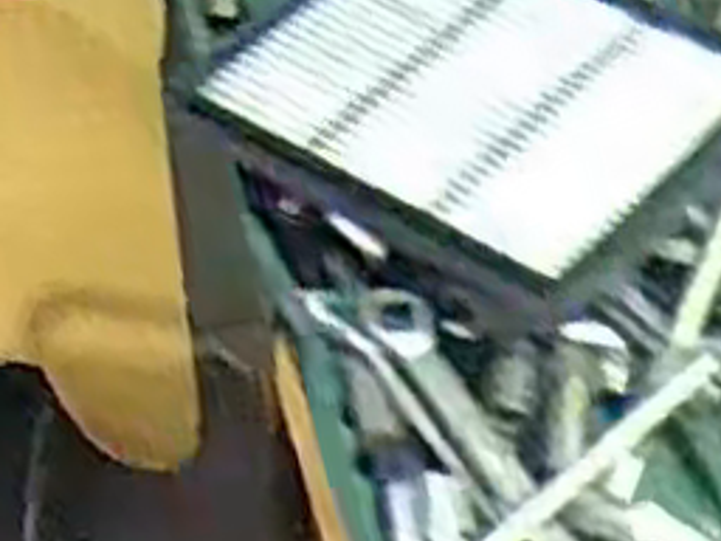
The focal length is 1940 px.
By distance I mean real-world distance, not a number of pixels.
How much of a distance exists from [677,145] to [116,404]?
956mm

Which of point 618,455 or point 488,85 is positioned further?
point 488,85

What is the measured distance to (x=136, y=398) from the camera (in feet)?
6.237

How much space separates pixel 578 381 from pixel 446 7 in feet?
0.877

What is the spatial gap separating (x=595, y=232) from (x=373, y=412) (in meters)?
0.152

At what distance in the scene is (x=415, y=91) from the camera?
3.514 feet

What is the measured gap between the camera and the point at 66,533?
6.190 feet

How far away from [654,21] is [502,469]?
0.330m

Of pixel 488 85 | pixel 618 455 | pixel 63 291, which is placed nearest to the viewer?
pixel 618 455

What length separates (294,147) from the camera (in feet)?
3.442

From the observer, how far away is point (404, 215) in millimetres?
1020

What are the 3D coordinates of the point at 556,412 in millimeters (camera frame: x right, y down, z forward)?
(99, 72, 981)

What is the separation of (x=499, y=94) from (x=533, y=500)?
10.53 inches

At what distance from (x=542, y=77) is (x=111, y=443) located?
897 millimetres

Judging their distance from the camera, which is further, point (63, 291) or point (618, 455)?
point (63, 291)

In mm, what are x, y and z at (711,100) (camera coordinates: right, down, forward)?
(195, -95, 1078)

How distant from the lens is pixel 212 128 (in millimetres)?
1085

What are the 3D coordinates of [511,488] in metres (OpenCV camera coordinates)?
(0.073, 0.105, 0.930)

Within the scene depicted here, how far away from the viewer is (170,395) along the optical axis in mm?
1923

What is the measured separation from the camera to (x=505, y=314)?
39.36 inches

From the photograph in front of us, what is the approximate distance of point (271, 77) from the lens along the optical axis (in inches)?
43.09

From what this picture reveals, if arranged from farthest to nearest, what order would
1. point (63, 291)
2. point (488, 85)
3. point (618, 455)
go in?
1. point (63, 291)
2. point (488, 85)
3. point (618, 455)
